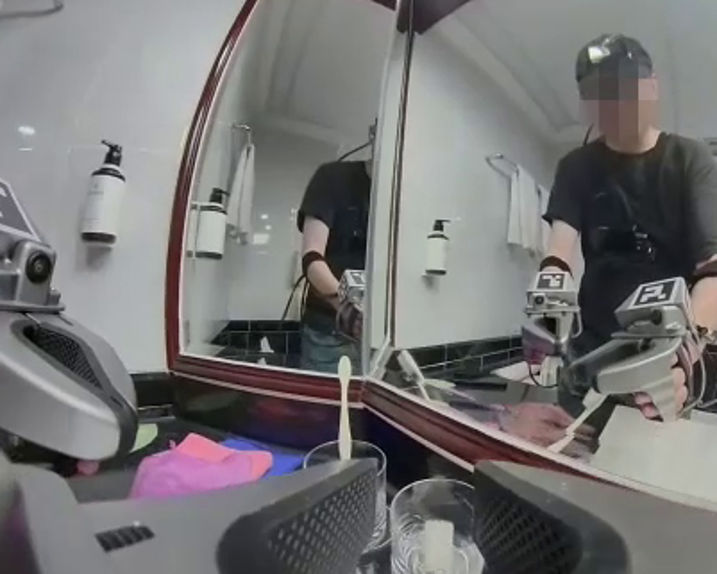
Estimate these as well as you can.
What's the distance from my viewpoint to the white toothbrush at pixel (344, 372)? Round it. Answer: 29 cm
what depth is the surface at (501, 215) at
Round it. Answer: 103 cm
Can you see whether the surface at (383, 399) or the surface at (483, 406) is farther from the camera? Answer: the surface at (483, 406)
Please identify which of the surface at (492, 320) and the surface at (560, 151) is nearest the camera. Answer: the surface at (492, 320)
The surface at (363, 138): less than 400 cm from camera? Answer: yep
From the camera, how far is the surface at (288, 97)? Round it. Answer: 149 cm
How far is the white toothbrush at pixel (344, 372) located from the surface at (363, 138)? Round it. Answer: 193 cm
